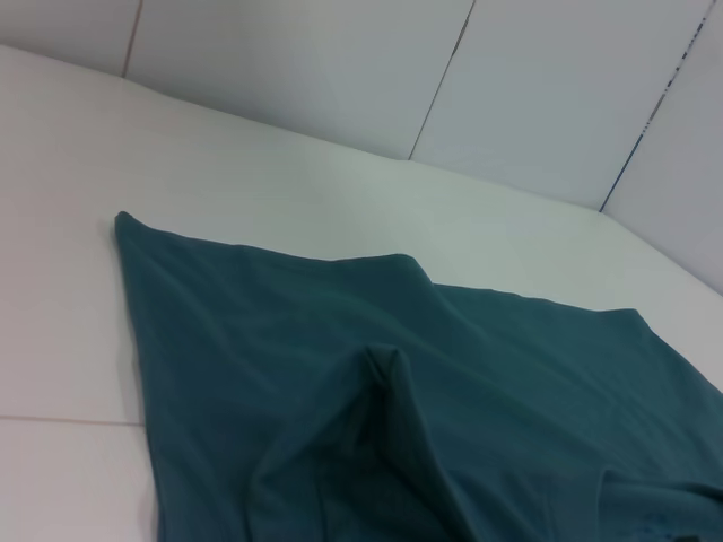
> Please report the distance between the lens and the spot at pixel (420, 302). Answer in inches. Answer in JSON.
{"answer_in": 20.0}
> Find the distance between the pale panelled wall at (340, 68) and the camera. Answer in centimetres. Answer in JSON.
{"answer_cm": 87.1}
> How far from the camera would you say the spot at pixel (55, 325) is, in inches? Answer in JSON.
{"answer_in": 14.3}
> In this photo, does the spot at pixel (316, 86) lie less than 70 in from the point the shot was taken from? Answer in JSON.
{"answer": true}
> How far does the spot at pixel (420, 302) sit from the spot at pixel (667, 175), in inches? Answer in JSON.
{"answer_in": 28.4}
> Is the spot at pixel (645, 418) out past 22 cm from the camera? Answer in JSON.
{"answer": true}
